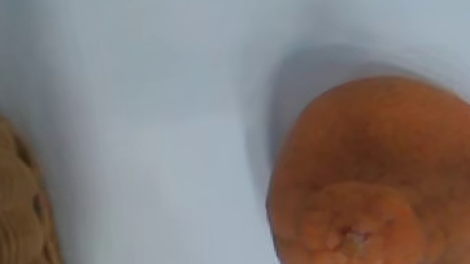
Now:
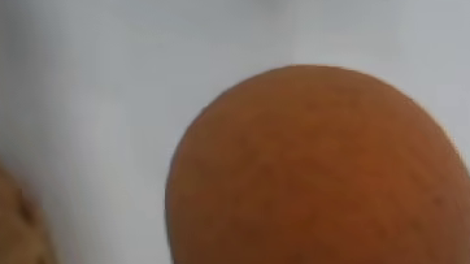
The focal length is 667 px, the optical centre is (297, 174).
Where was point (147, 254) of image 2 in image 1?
[122, 195]
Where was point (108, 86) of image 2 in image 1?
[74, 29]
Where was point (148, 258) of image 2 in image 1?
[124, 199]
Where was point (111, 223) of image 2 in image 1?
[85, 165]
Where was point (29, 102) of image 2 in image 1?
[0, 50]
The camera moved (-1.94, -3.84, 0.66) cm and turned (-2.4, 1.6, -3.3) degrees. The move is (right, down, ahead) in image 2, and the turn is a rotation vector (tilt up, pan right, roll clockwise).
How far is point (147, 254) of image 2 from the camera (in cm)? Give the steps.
Match in image 1: (122, 195)
Lens distortion: small
Without the rotation = (122, 195) rotated by (2.4, -1.6, 3.3) degrees = (102, 156)
Parallax in y = 156 - 254 = -98 px
Pixels from centre = 156 - 174 = -18 px
Depth = (focal length * move down - pixels from centre * move ahead) / parallax = (667 * (-3.84) - (-18) * 0.66) / (-98) = (-2561.28 - (-11.88)) / (-98) = -2549.4 / (-98) = 26.0 cm
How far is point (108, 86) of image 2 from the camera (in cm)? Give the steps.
Match in image 1: (74, 29)
Lens distortion: small
Without the rotation = (74, 29) rotated by (2.4, -1.6, 3.3) degrees = (60, -16)
Parallax in y = -16 - 86 = -102 px
Pixels from centre = -16 - 174 = -190 px
Depth = (focal length * move down - pixels from centre * move ahead) / parallax = (667 * (-3.84) - (-190) * 0.66) / (-102) = (-2561.28 - (-125.4)) / (-102) = -2435.88 / (-102) = 23.9 cm
